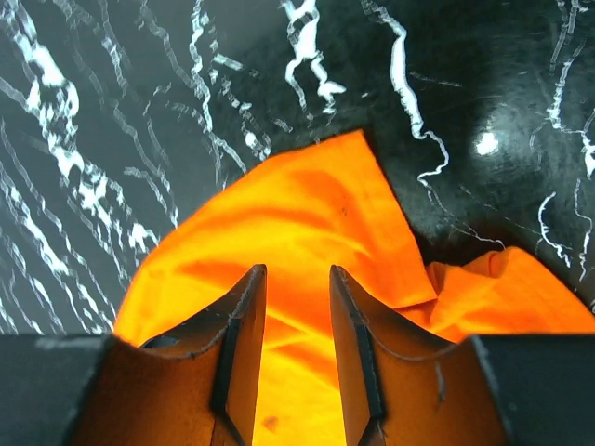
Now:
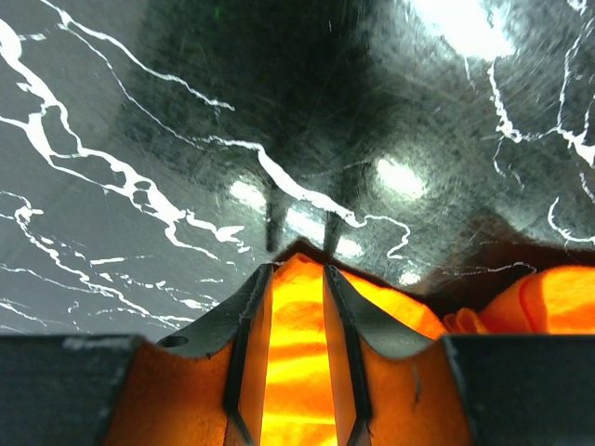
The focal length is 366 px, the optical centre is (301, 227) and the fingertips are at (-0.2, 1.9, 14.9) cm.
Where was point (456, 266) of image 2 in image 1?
[457, 217]
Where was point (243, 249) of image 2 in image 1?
[328, 110]
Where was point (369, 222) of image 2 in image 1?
[426, 138]
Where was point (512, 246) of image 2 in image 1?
[504, 221]
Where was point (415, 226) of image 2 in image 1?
[453, 160]
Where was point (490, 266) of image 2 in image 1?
[479, 232]
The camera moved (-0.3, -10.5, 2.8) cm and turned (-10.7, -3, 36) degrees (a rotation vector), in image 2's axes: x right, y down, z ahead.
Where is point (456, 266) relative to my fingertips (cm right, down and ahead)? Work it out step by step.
In image 1: (457, 217)
Lens distortion: small
Without the rotation = (457, 217) rotated by (10.7, 3, -36) degrees = (427, 47)
Parallax in y = 47 − 266 = -219 px
Pixels from centre = 47 − 227 = -180 px
Depth = (focal length × move down − pixels from centre × move ahead) / parallax = (366 × (-10.5) − (-180) × 2.8) / (-219) = (-3843 − (-504)) / (-219) = -3339 / (-219) = 15.2 cm
Right of the camera = (x − centre x) × depth / focal length = (456 − 301) × 15.2 / 366 = 6.4 cm
Down from the camera = (y − centre y) × depth / focal length = (266 − 227) × 15.2 / 366 = 1.6 cm
Offset = (right, down, depth) − fingertips = (6.4, 1.6, 15.2) − (-0.2, 1.9, 14.9) = (6.6, -0.3, 0.3) cm
Would closing now pinch that exact spot? no
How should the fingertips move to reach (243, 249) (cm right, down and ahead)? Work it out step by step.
In image 1: (328, 110)
Lens distortion: small
Without the rotation = (328, 110) rotated by (10.7, 3, -36) degrees = (247, 35)
Parallax in y = 35 − 249 = -214 px
Pixels from centre = 35 − 227 = -192 px
Depth = (focal length × move down − pixels from centre × move ahead) / parallax = (366 × (-10.5) − (-192) × 2.8) / (-214) = (-3843 − (-537.6)) / (-214) = -3305.4 / (-214) = 15.4 cm
Right of the camera = (x − centre x) × depth / focal length = (243 − 301) × 15.4 / 366 = -2.4 cm
Down from the camera = (y − centre y) × depth / focal length = (249 − 227) × 15.4 / 366 = 0.9 cm
Offset = (right, down, depth) − fingertips = (-2.4, 0.9, 15.4) − (-0.2, 1.9, 14.9) = (-2.2, -1.0, 0.5) cm
Would closing now pinch that exact spot? maybe
